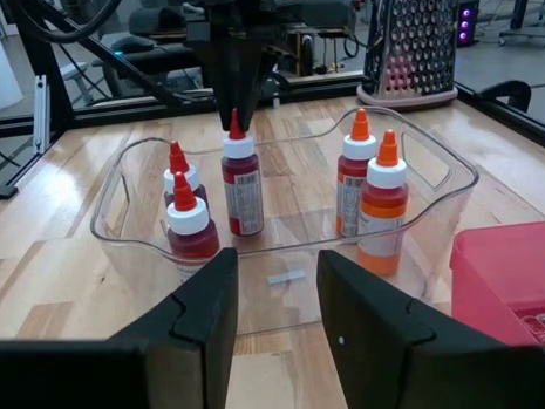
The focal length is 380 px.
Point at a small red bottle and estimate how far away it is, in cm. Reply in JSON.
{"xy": [240, 170], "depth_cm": 33.9}
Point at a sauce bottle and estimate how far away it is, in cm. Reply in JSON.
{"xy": [358, 147], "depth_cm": 29.8}
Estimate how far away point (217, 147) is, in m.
0.598
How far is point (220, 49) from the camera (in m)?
0.306
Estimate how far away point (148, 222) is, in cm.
43.3
